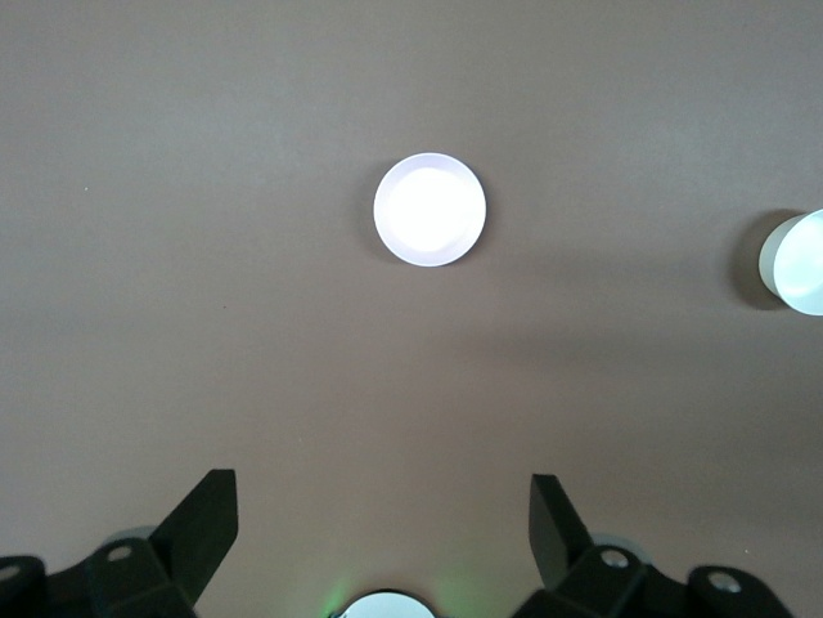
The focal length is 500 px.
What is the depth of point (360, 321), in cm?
60.5
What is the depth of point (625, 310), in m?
0.592
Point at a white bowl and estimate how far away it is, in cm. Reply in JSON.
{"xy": [792, 247], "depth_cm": 52.1}
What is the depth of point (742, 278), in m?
0.579
